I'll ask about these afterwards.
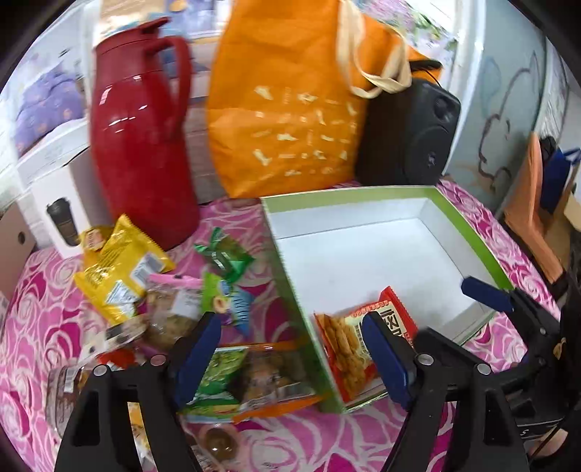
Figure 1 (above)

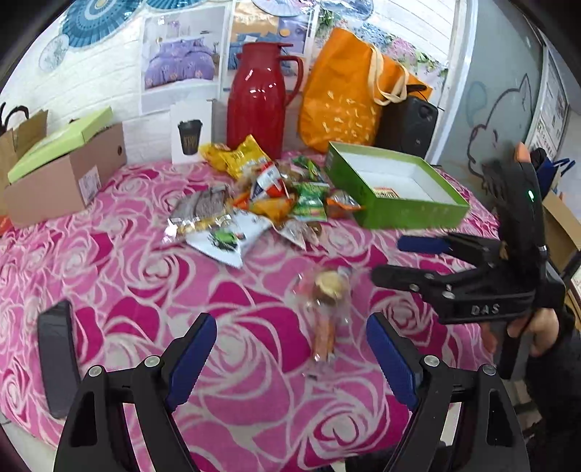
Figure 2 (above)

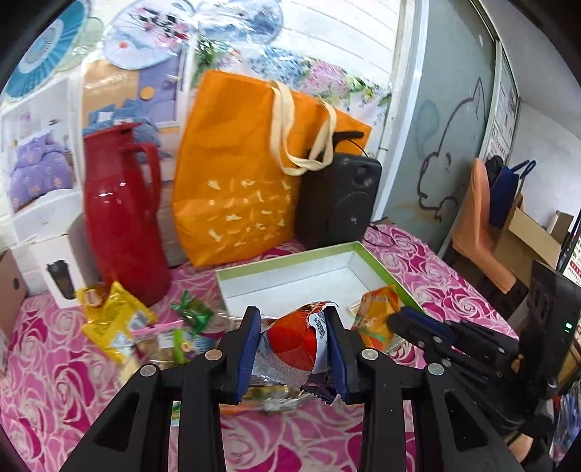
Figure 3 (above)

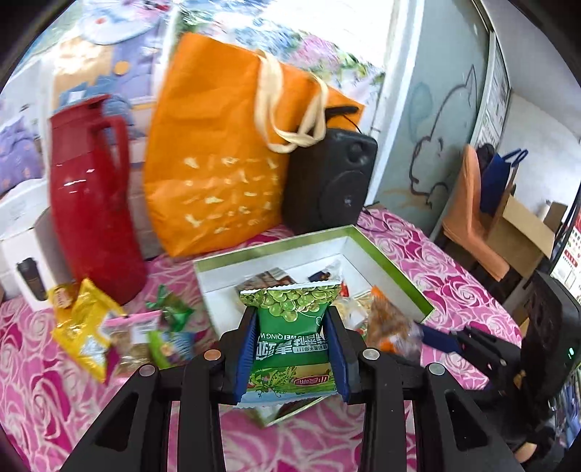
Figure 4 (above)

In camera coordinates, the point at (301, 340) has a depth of 4 inches.
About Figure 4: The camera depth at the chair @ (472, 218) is 31 inches.
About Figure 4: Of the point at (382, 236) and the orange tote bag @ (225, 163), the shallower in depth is the orange tote bag @ (225, 163).
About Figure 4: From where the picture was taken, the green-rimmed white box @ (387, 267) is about 13 inches away.
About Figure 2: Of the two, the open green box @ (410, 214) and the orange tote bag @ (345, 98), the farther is the orange tote bag.
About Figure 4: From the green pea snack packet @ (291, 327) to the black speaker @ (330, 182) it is 11 inches.
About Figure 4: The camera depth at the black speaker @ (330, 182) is 13 inches.
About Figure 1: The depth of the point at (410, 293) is 10 inches.
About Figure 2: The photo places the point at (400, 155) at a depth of 19 inches.
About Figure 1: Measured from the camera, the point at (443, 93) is 8 inches away.
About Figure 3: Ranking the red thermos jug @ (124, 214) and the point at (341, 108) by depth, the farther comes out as the point at (341, 108).
